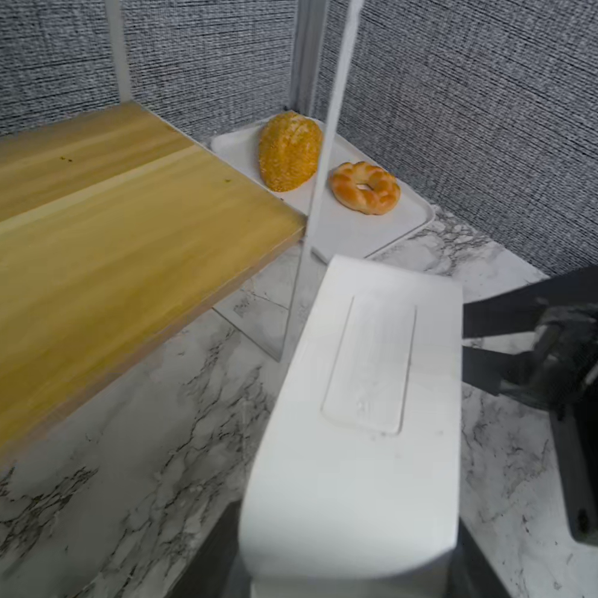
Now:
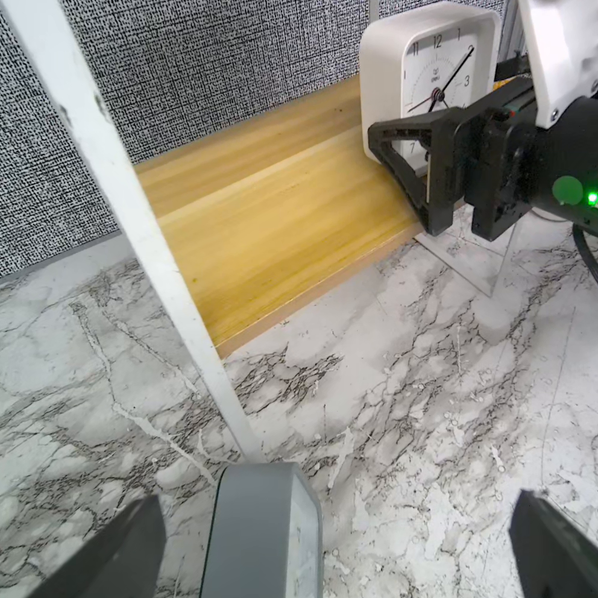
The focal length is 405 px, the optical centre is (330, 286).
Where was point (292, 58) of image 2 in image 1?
[28, 61]
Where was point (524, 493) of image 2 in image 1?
moved
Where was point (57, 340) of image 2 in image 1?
out of view
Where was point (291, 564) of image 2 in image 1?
out of view
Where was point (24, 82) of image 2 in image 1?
out of view
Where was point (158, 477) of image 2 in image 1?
out of view
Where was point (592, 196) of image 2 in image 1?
moved
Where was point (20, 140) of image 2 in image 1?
out of view
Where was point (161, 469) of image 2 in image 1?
out of view
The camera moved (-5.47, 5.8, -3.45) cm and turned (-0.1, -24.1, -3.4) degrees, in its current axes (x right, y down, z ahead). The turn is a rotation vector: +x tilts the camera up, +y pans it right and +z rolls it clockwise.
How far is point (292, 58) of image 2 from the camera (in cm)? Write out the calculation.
Same point in image 1: (28, 61)
Lens distortion: small, but non-square pixels can throw off triangulation
Estimated depth ~ 58.3 cm
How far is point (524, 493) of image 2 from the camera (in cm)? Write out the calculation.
Same point in image 1: it moved, so can't triangulate
Estimated depth ~ 9.4 cm
